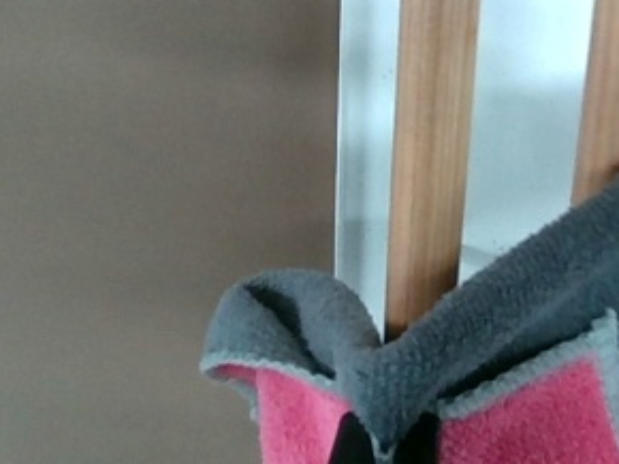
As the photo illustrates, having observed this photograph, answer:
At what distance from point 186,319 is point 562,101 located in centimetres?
16.4

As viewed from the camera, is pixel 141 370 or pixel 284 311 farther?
pixel 141 370

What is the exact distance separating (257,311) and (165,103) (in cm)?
12.0

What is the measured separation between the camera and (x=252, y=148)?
29.9 centimetres

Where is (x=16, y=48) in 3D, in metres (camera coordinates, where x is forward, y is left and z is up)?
(0.299, 0.100, 0.064)

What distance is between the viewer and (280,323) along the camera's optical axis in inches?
7.85

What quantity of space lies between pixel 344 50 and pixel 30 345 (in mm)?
175

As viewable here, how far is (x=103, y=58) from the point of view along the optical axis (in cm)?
29.5

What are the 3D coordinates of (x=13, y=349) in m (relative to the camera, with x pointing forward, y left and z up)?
(0.350, 0.114, -0.045)

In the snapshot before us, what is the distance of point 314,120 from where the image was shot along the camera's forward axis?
0.291 metres

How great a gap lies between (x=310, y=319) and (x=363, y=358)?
3.1 centimetres

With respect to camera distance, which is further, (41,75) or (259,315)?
(41,75)

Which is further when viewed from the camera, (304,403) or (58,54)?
(58,54)

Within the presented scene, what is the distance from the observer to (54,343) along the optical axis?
13.62 inches

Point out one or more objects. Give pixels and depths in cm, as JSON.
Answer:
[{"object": "cloth", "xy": [573, 332], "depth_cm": 16.5}, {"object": "tray", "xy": [528, 86], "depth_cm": 26.8}]

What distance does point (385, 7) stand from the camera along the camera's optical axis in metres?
0.261

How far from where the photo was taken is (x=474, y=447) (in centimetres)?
16.1

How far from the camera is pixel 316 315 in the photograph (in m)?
0.188
